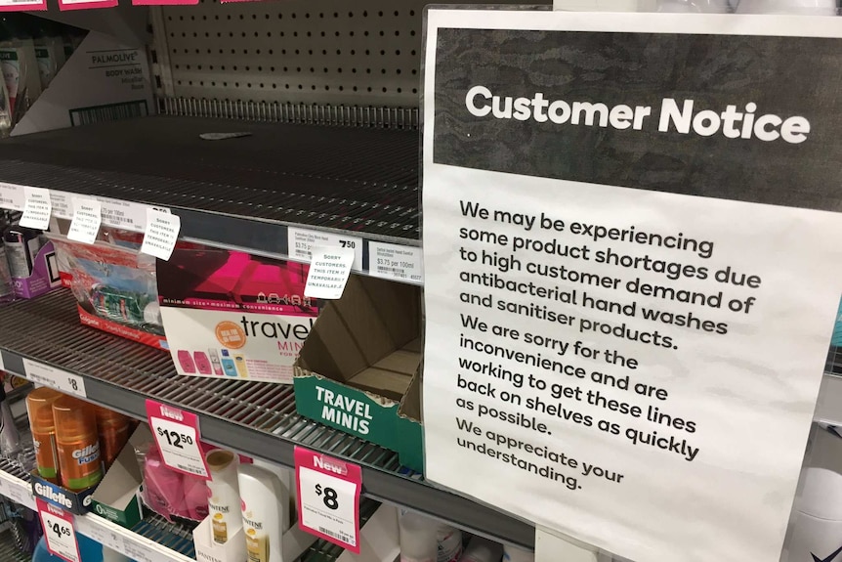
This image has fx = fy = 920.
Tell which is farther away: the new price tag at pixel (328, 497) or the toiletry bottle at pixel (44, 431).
The toiletry bottle.

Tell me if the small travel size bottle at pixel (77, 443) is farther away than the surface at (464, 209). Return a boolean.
True

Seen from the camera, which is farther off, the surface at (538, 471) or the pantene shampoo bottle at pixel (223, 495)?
The pantene shampoo bottle at pixel (223, 495).

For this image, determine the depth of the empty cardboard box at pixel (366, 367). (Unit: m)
0.959m.

